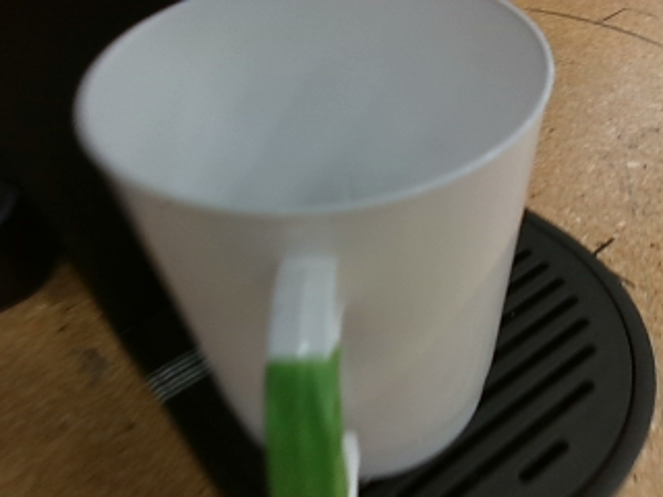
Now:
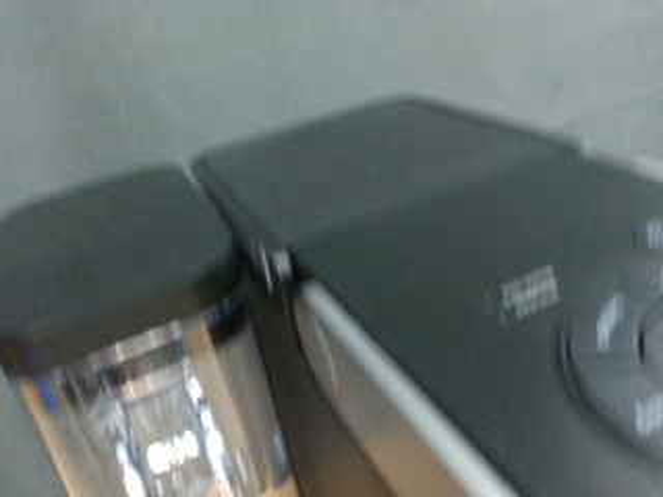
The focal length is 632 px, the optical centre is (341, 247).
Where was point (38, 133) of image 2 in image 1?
out of view
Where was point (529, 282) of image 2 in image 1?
out of view
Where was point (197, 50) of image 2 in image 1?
out of view
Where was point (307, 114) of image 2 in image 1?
out of view
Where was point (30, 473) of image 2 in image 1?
out of view
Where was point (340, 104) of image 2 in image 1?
out of view
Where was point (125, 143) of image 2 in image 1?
out of view
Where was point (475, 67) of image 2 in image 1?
out of view
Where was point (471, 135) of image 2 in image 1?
out of view
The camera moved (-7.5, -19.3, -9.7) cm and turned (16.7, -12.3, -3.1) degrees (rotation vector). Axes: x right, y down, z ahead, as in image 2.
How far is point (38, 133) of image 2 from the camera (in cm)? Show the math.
Same point in image 1: out of view, so can't triangulate
Depth by eye ~ 39.4 cm
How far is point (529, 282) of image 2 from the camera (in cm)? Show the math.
Same point in image 1: out of view, so can't triangulate
Depth by eye ~ 15.2 cm
